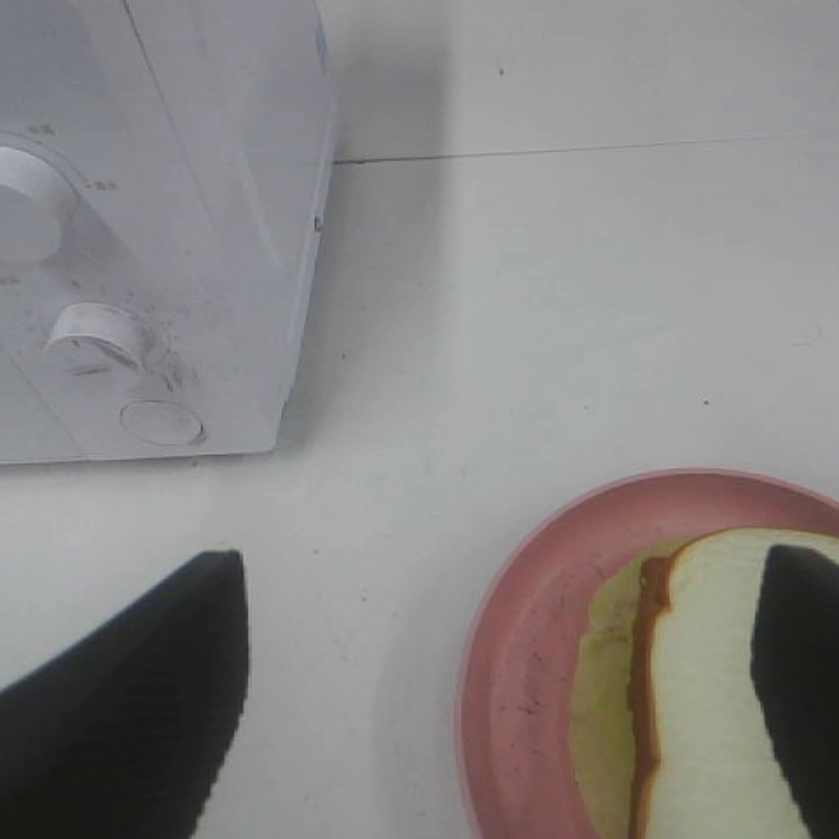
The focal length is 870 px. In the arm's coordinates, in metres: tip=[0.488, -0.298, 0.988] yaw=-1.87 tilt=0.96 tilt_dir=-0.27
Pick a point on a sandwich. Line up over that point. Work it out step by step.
Sandwich: at (710, 700)
Spot straight below the gripper: below the picture
Gap right in the picture ≈ 0.071 m
Gap up in the picture ≈ 0.039 m
Picture right, in the arm's axes = (cos(yaw), sin(yaw)) = (cos(-1.87), sin(-1.87)) = (-0.295, -0.956)
Picture up, in the arm's axes = (-sin(yaw), cos(yaw)) = (0.956, -0.295)
Move = gap right × picture right + gap up × picture up = 0.071 × (-0.295, -0.956) + 0.039 × (0.956, -0.295) = (0.016, -0.079) m
Goal = tip + move = (0.488, -0.298) + (0.016, -0.079) = (0.504, -0.377) m
Length of the move = √(0.016² + (-0.079)²) = 0.081 m
Lined up already (within 0.02 m)? 0.081 ≥ 0.02, so no
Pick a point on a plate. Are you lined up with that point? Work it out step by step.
Plate: at (525, 649)
Spot straight below the gripper: below the picture
Gap right in the picture ≈ 0.007 m
Gap up in the picture ≈ 0.072 m
Picture right, in the arm's axes = (cos(yaw), sin(yaw)) = (cos(-1.87), sin(-1.87)) = (-0.295, -0.956)
Picture up, in the arm's axes = (-sin(yaw), cos(yaw)) = (0.956, -0.295)
Move = gap right × picture right + gap up × picture up = 0.007 × (-0.295, -0.956) + 0.072 × (0.956, -0.295) = (0.067, -0.028) m
Goal = tip + move = (0.488, -0.298) + (0.067, -0.028) = (0.555, -0.326) m
Length of the move = √(0.067² + (-0.028)²) = 0.073 m
Lined up (within 0.02 m)? 0.073 ≥ 0.02, so no
